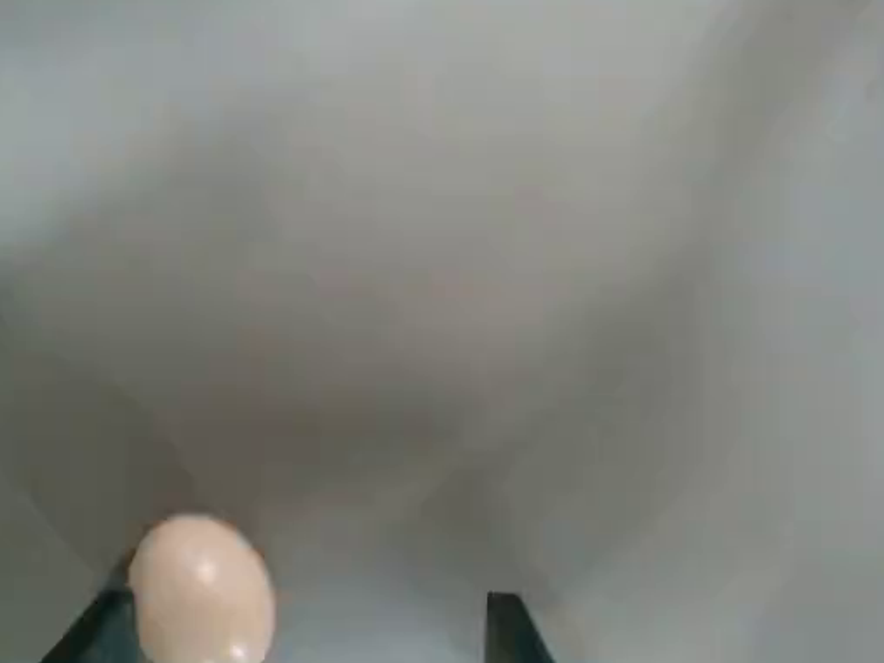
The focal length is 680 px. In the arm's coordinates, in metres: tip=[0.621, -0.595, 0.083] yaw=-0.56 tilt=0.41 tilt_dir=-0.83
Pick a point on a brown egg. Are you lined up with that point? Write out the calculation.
Brown egg: at (202, 590)
Spot straight below the gripper: (240, 493)
Gap right in the image ≈ -0.021 m
Gap up in the image ≈ -0.004 m
Image right, in the arm's axes = (cos(yaw), sin(yaw)) = (cos(-0.56), sin(-0.56)) = (0.847, -0.531)
Image up, in the arm's axes = (-sin(yaw), cos(yaw)) = (0.531, 0.847)
Move = gap right · image right + gap up · image up = -0.021 · (0.847, -0.531) + (-0.004) · (0.531, 0.847) = (-0.020, 0.008) m
Target = tip + move = (0.621, -0.595) + (-0.020, 0.008) = (0.601, -0.587) m
Distance to move = √((-0.020)² + 0.008²) = 0.022 m
Lined up (within 0.02 m)? 0.022 ≥ 0.02, so no
